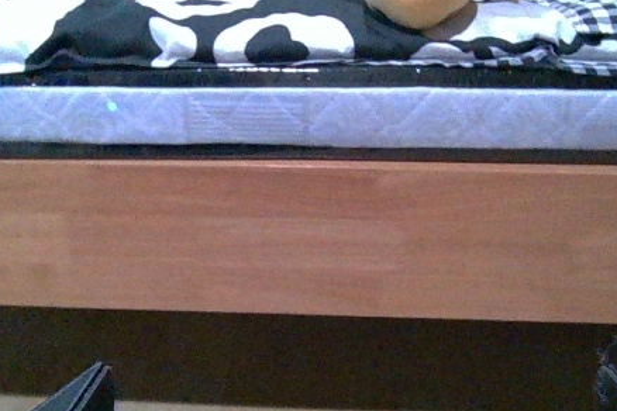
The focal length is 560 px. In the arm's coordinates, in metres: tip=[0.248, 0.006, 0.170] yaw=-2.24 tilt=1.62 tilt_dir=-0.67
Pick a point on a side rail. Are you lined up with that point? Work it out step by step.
Side rail: at (304, 241)
Spot straight below the gripper: below the image
Offset right in the image ~ -0.013 m
Offset up in the image ~ 0.417 m
Image right, in the arm's axes = (cos(yaw), sin(yaw)) = (cos(-2.24), sin(-2.24)) = (-0.620, -0.784)
Image up, in the arm's axes = (-sin(yaw), cos(yaw)) = (0.784, -0.620)
Move = offset right * image right + offset up * image up = -0.013 * (-0.620, -0.784) + 0.417 * (0.784, -0.620) = (0.335, -0.248) m
Goal = tip + move = (0.248, 0.006) + (0.335, -0.248) = (0.583, -0.242) m
Length of the move = sqrt(0.335**2 + (-0.248)**2) = 0.417 m
Lined up (within 0.02 m)? 0.417 >= 0.02, so no
